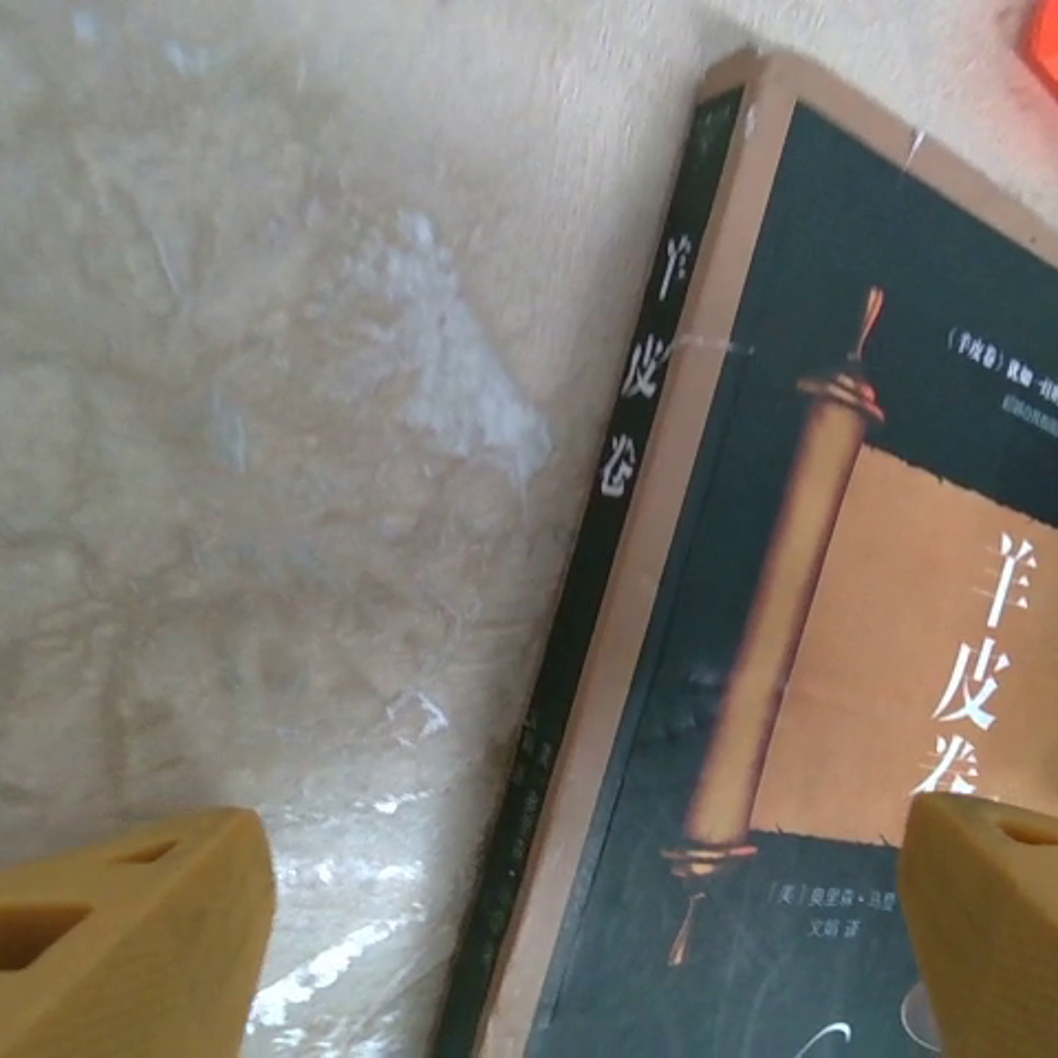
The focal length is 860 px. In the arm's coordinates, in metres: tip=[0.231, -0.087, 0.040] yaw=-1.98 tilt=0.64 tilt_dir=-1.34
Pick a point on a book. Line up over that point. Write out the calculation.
Book: pixel (911, 664)
Where the gripper would land: (499, 777)
Error right in the picture ≈ 0.066 m
Error up in the picture ≈ 0.009 m
Picture right, in the arm's axes = (cos(yaw), sin(yaw)) = (cos(-1.98), sin(-1.98)) = (-0.398, -0.917)
Picture up, in the arm's axes = (-sin(yaw), cos(yaw)) = (0.917, -0.398)
Move = error right × picture right + error up × picture up = 0.066 × (-0.398, -0.917) + 0.009 × (0.917, -0.398) = (-0.018, -0.064) m
New position = tip + move = (0.231, -0.087) + (-0.018, -0.064) = (0.213, -0.151) m
Distance to move = √((-0.018)² + (-0.064)²) = 0.066 m
Lined up already (within 0.02 m)? 0.066 ≥ 0.02, so no
